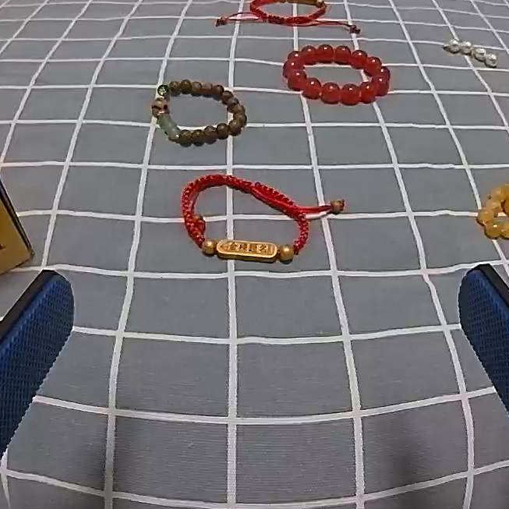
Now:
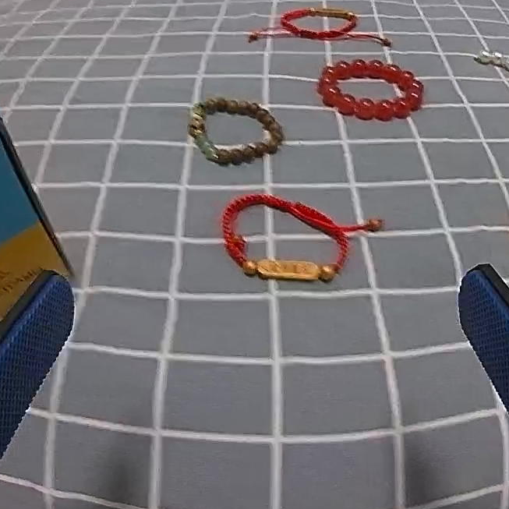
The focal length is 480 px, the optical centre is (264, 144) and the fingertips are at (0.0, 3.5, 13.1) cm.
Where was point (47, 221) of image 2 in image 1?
[6, 198]
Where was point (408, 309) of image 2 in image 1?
[368, 291]
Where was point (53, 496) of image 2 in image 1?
[8, 477]
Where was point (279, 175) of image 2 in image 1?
[241, 157]
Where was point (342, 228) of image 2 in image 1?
[303, 210]
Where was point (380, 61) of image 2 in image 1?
[348, 47]
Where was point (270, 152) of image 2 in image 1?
[233, 134]
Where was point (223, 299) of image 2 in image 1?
[180, 278]
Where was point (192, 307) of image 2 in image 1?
[149, 286]
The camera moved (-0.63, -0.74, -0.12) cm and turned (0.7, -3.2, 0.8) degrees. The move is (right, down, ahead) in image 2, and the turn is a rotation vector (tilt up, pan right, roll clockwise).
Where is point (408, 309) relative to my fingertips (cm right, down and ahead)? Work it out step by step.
Same point in image 1: (368, 291)
Lens distortion: too large to triangulate
Depth ≈ 21.2 cm
Right of the camera ≈ 6.9 cm
Down from the camera ≈ 7.9 cm
Offset = (right, down, depth) - fingertips = (6.9, 7.9, 21.2) - (0.0, 3.5, 13.1) = (6.9, 4.4, 8.1) cm
Is that point where the fingertips would close? no
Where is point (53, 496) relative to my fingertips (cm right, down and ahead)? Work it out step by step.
Same point in image 1: (8, 477)
Lens distortion: too large to triangulate
Depth ≈ 14.4 cm
Right of the camera ≈ -8.7 cm
Down from the camera ≈ 14.6 cm
Offset = (right, down, depth) - fingertips = (-8.7, 14.6, 14.4) - (0.0, 3.5, 13.1) = (-8.7, 11.1, 1.3) cm
Is that point where the fingertips would close? no
